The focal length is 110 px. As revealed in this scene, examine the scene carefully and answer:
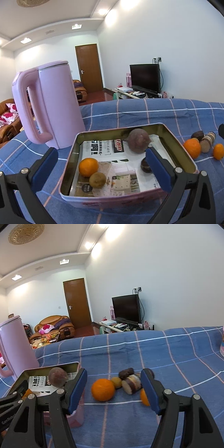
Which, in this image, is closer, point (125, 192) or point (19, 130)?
point (125, 192)

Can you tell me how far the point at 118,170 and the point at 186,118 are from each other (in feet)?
0.830

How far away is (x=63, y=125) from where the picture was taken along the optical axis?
23.2 centimetres

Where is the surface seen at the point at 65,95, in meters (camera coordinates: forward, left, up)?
(0.226, 0.106, 0.039)

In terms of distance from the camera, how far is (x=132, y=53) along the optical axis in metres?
2.016

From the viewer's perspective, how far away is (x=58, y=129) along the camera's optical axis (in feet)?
0.743

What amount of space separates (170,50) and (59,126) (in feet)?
5.280

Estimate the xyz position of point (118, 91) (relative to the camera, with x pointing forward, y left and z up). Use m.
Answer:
(2.243, -0.131, 0.446)

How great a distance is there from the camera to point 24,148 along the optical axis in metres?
0.209

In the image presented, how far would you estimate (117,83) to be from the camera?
312.8 cm

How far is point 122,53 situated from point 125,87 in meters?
0.945

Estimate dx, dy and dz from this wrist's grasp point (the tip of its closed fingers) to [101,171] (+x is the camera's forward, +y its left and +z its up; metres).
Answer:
(0.046, 0.005, -0.069)

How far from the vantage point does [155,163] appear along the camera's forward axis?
80 mm

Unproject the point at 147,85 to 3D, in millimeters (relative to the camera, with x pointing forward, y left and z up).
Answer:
(1674, -600, 438)

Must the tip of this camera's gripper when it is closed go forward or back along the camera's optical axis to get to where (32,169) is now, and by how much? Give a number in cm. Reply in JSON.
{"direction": "back", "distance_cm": 7.3}

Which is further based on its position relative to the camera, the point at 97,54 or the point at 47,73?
the point at 97,54

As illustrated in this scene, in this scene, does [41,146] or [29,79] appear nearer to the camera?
[29,79]

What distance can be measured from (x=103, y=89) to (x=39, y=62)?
286.6 centimetres

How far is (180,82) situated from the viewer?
1173 mm

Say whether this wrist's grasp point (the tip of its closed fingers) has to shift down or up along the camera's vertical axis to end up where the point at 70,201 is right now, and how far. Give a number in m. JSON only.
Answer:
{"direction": "down", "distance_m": 0.071}

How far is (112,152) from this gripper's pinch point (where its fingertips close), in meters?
0.102

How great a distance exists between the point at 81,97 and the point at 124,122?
2.949 meters

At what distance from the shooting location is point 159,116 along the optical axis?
0.290 meters

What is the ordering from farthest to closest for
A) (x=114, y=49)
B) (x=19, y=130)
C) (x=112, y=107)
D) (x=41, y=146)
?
(x=114, y=49) → (x=19, y=130) → (x=112, y=107) → (x=41, y=146)

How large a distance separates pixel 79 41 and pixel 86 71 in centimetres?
130.3

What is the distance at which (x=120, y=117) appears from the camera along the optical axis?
317 millimetres

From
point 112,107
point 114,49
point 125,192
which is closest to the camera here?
point 125,192
